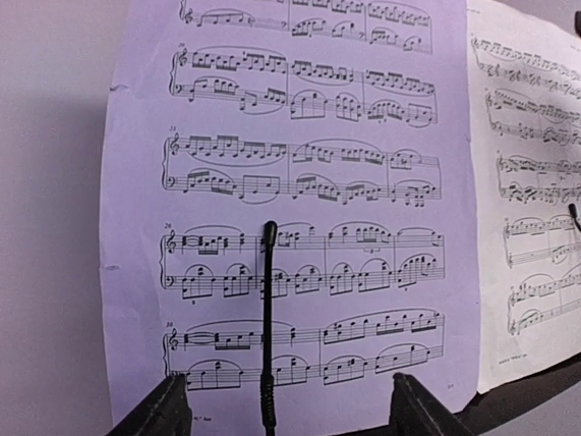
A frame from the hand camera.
What is the distance between the camera and the surface at (x=408, y=300) (mm)?
Approximately 178 mm.

Could you estimate how far the surface at (x=376, y=435) is from the camera (mm)?
Approximately 165 mm.

the surface at (x=511, y=19) vs the surface at (x=166, y=334), which is further away
The surface at (x=511, y=19).

